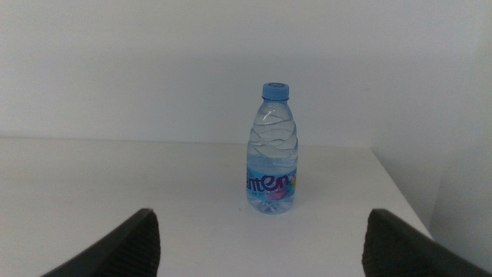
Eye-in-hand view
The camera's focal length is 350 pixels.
In the real world, how wide is the bottle at (x=270, y=154)? I need it in cm. Leave out the unit.
6.5
